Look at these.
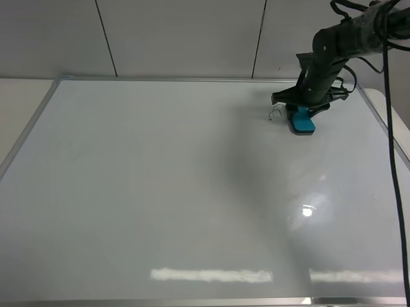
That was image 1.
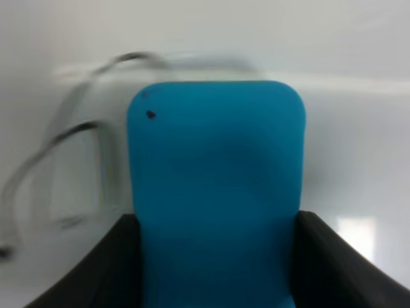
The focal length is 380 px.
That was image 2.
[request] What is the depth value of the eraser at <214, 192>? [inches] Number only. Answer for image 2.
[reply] 4.3
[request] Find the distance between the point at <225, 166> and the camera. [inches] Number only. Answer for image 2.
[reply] 4.2
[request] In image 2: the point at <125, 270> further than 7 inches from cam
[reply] No.
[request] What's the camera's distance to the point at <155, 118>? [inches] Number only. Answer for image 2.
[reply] 4.0
